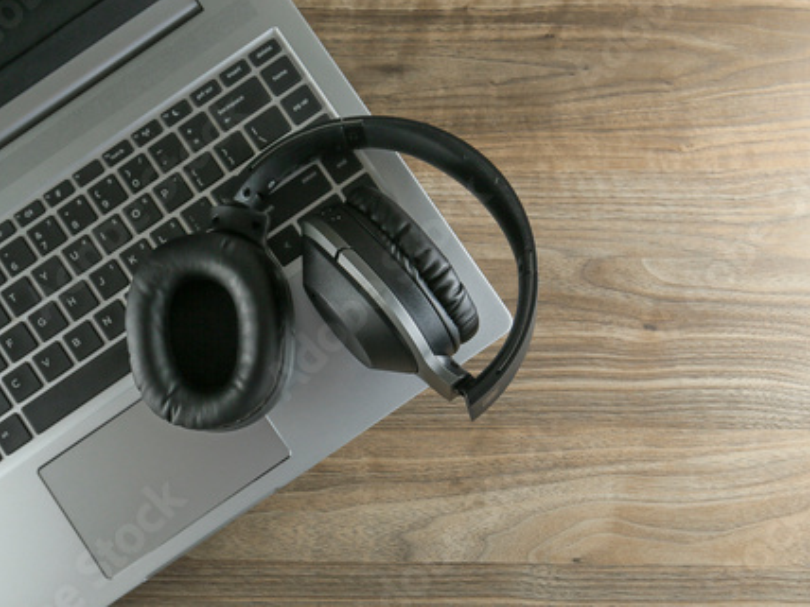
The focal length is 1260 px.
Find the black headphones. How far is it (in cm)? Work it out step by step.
Position in the image: (347, 280)
Edges: (131, 345), (528, 224)
Span in pixels = √((528 - 131)² + (345 - 224)²) = 415 px
Real span ≈ 20.0 cm
Distance = focal length · real span / span in pixels = 1260 · 20.0 / 415 = 60.7 cm
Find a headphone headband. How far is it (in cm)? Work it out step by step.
Position in the image: (455, 169)
Edges: (318, 123), (534, 316)
Span in pixels = √((534 - 318)² + (316 - 123)²) = 290 px
Real span ≈ 14.1 cm
Distance = focal length · real span / span in pixels = 1260 · 14.1 / 290 = 61.3 cm
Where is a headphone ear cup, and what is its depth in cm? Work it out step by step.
Position in the image: (211, 331)
Edges: (207, 233), (212, 428)
Span in pixels = √((212 - 207)² + (428 - 233)²) = 195 px
Real span ≈ 9.4 cm
Distance = focal length · real span / span in pixels = 1260 · 9.4 / 195 = 60.7 cm
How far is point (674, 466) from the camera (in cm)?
73.9
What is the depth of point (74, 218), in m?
0.645
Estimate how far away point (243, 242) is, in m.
0.606
